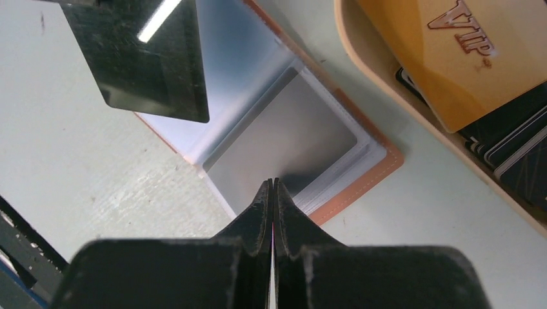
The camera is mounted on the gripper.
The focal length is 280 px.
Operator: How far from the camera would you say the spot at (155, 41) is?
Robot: Estimated at 10.6 cm.
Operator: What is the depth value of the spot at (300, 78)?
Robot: The camera is 14.5 cm from the spot at (300, 78).
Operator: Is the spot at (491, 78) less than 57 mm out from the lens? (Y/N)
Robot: N
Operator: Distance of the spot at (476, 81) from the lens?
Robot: Around 12.7 cm.
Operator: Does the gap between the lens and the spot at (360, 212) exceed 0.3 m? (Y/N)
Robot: N
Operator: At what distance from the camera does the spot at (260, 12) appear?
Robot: Depth: 14.9 cm.
